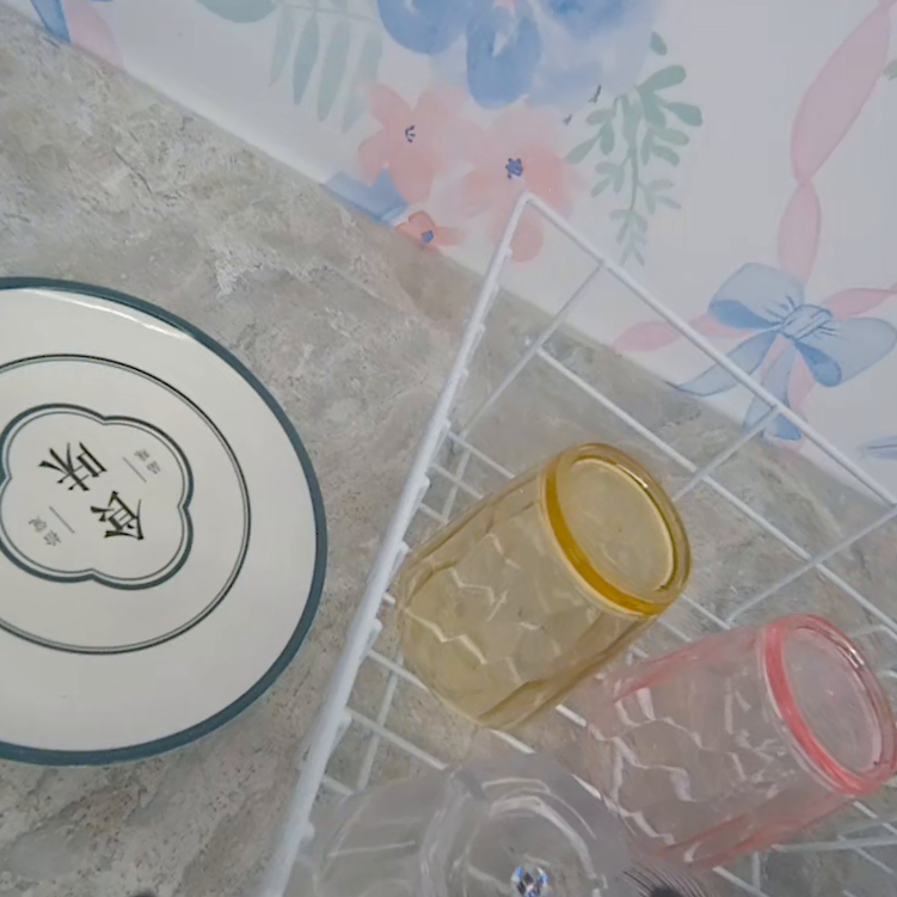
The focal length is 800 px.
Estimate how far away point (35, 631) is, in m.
0.264
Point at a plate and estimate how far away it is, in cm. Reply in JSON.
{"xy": [54, 532], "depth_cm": 28.5}
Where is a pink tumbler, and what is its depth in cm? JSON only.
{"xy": [738, 736], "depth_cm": 29.2}
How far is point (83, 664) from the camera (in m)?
0.266
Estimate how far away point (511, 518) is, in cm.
27.6
